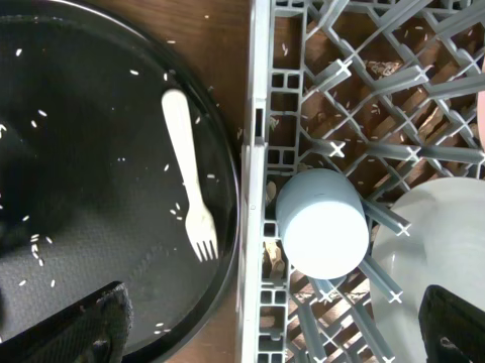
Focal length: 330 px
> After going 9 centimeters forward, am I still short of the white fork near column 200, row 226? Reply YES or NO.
YES
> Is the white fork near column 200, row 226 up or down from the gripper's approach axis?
down
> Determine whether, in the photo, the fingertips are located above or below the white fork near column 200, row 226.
below
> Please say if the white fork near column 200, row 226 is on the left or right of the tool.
left
